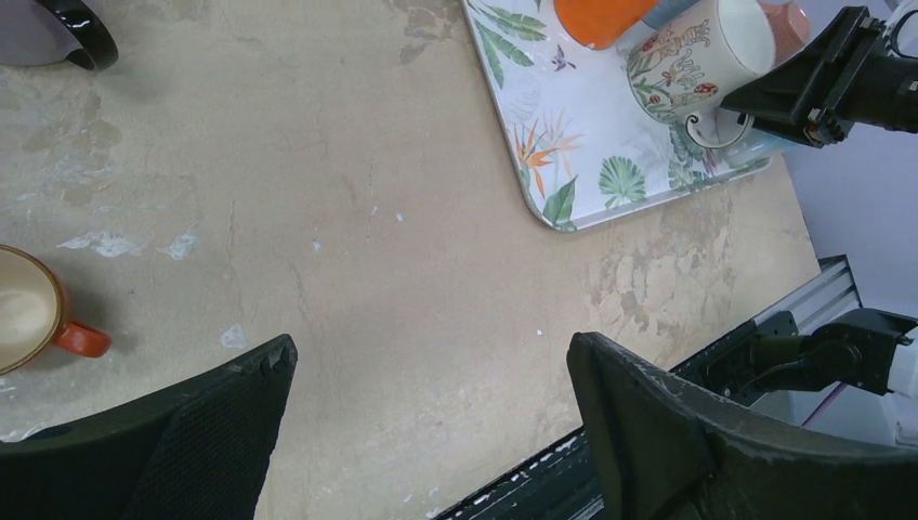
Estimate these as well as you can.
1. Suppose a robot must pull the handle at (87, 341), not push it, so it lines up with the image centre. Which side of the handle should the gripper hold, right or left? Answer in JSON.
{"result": "right"}
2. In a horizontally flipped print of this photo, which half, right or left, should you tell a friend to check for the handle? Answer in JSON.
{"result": "right"}
